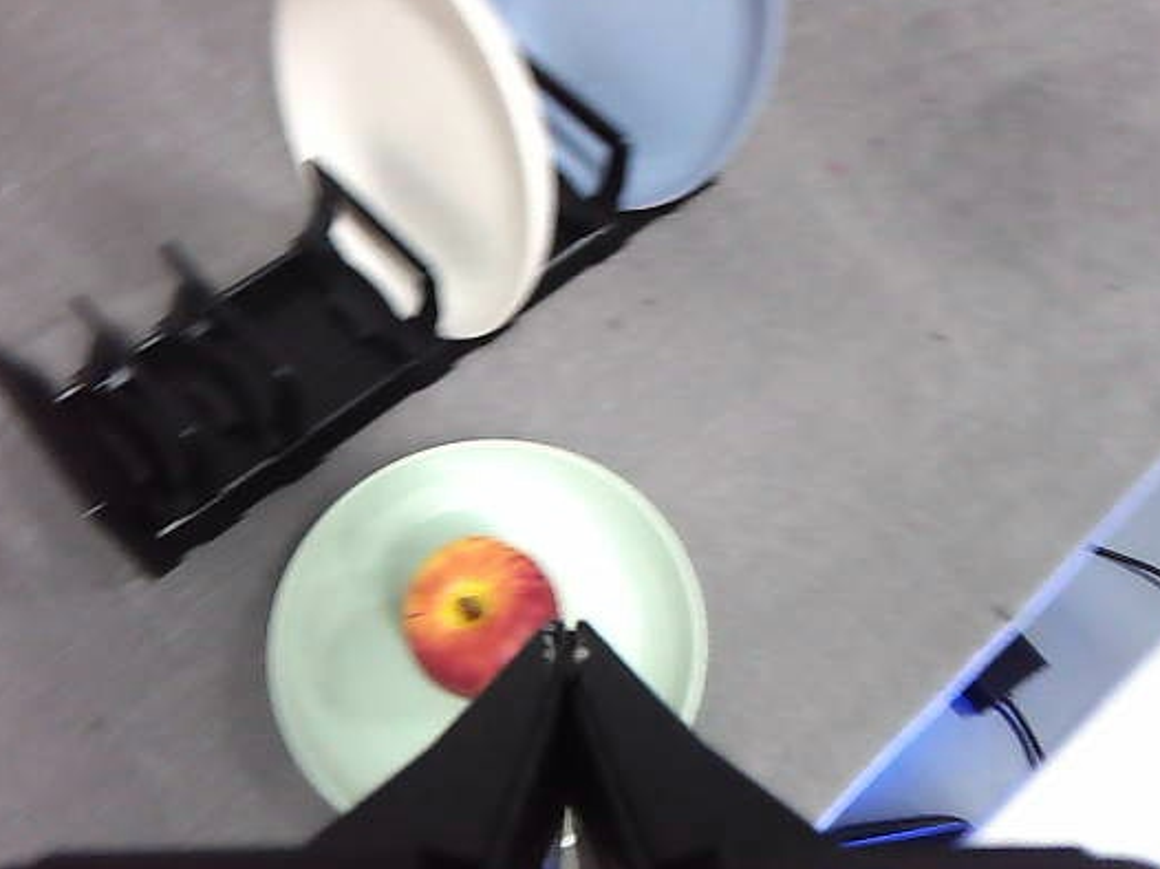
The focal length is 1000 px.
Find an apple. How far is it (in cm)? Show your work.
Pixel: (477, 601)
Endpoints: (419, 657), (523, 556)
Size in pixels = √((523 − 419)² + (657 − 556)²) = 145 px
Real size ≈ 6.3 cm
Distance from the camera = focal length × real size ÷ size in pixels = 1000 × 6.3 ÷ 145 = 43.4 cm
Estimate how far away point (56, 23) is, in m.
0.692
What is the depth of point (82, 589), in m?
0.503
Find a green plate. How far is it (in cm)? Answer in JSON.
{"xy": [356, 704], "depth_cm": 47.4}
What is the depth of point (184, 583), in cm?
50.6
